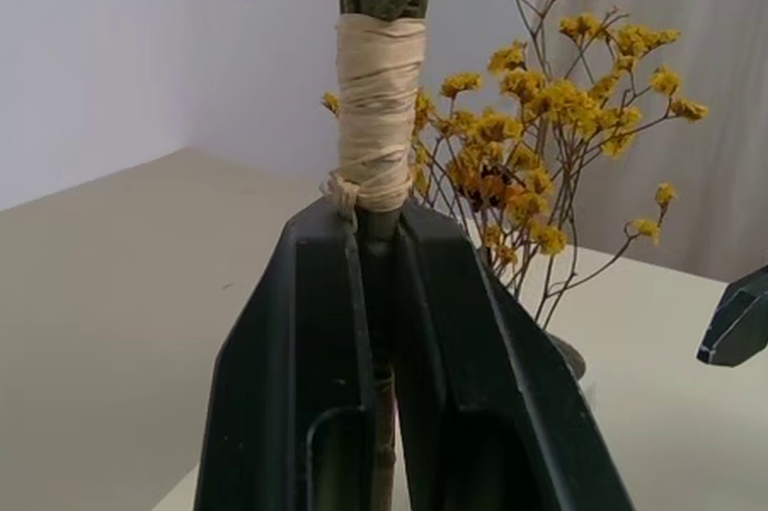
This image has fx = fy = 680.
(1) From end to end, how long is the raffia binding?
Solution: 0.024 m
(2) Distance of the raffia binding from the lens?
Solution: 0.087 m
